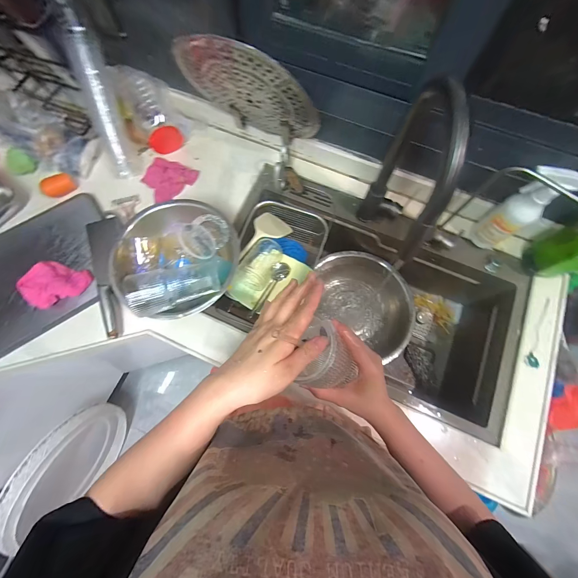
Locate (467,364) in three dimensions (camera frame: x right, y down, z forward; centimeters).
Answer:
(47.9, 20.1, 72.3)

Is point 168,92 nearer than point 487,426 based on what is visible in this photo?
No

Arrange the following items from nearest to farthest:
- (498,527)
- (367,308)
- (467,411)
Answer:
(498,527) → (467,411) → (367,308)

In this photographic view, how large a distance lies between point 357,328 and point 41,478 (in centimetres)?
115.4

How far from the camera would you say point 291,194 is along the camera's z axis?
75.2 centimetres

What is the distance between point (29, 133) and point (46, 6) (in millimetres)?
280

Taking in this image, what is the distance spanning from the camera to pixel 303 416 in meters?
0.386

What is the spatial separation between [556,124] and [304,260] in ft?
1.820

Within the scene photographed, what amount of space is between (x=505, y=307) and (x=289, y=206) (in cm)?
61.8

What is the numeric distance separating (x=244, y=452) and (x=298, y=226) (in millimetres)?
597

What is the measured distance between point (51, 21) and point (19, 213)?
1.515ft

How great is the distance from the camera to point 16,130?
68.2 centimetres

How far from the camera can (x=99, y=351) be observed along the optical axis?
3.787 feet

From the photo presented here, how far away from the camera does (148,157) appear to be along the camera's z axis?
2.539ft

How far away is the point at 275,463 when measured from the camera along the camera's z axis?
0.947 feet

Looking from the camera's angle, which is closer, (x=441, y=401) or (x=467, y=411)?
(x=467, y=411)

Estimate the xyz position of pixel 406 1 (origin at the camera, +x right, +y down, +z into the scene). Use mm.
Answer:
(265, -651, 611)

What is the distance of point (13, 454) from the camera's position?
925mm

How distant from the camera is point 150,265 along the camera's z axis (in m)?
0.605

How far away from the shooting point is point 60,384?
39.43 inches

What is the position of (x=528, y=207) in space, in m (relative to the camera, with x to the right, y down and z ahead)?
(0.495, -0.168, 0.558)

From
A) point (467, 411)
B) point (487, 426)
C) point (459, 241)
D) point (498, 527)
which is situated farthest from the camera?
point (459, 241)

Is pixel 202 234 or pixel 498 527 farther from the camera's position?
pixel 202 234
